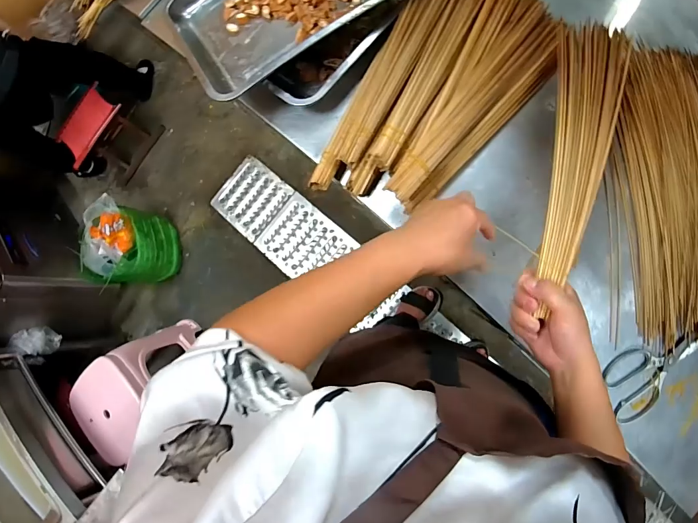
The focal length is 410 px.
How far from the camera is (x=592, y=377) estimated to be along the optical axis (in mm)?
366

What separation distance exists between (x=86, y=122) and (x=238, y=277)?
2.884 feet

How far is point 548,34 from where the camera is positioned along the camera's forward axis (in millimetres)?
498

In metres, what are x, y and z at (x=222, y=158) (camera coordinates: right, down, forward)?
(-0.497, -0.405, 1.522)

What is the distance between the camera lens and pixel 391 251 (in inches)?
14.64

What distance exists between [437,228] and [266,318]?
0.586ft

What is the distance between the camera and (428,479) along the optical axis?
0.205 metres

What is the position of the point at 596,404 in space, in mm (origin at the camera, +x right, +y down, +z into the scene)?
(264, 154, 359)

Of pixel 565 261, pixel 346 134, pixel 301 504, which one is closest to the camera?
pixel 301 504

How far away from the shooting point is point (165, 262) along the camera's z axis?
1.362 meters

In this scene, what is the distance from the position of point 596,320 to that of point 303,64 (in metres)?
0.594

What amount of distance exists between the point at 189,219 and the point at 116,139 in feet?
1.929

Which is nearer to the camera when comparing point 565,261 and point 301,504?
point 301,504

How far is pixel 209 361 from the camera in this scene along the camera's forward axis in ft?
0.900

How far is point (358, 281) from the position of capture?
1.192 ft

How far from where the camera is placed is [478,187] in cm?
55.6

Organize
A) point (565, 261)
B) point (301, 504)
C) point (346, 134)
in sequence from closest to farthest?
point (301, 504)
point (565, 261)
point (346, 134)

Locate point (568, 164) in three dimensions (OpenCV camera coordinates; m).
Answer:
(0.251, -0.107, 0.410)

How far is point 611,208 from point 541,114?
187mm

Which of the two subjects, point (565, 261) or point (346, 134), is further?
point (346, 134)

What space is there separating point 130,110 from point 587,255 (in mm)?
1812

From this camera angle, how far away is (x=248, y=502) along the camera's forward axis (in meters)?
0.160
